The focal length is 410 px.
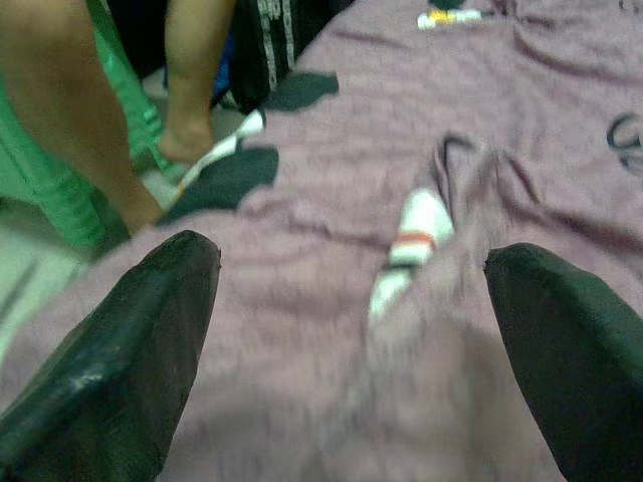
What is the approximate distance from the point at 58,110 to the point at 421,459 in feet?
1.93

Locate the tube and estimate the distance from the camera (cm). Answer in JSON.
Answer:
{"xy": [412, 247], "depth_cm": 16.3}

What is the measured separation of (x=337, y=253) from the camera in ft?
0.71

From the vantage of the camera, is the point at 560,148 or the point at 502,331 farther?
the point at 560,148

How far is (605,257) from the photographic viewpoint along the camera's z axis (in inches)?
6.63

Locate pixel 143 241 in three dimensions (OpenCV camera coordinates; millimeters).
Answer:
(-105, 3, 242)

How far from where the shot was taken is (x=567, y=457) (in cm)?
7.2

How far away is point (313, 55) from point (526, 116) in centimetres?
24.5

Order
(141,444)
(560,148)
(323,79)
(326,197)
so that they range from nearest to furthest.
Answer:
1. (141,444)
2. (326,197)
3. (560,148)
4. (323,79)

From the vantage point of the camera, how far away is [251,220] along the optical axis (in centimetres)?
23.9

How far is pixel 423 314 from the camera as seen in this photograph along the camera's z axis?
122 mm

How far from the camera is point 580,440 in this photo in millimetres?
68

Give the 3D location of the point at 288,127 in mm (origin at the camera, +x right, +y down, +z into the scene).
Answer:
(-26, -89, 332)

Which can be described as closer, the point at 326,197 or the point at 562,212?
the point at 562,212

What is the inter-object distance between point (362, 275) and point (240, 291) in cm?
6.0

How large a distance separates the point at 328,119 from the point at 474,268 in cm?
22.9

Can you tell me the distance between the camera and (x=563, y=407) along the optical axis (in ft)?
0.24

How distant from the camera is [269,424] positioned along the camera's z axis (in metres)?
0.13
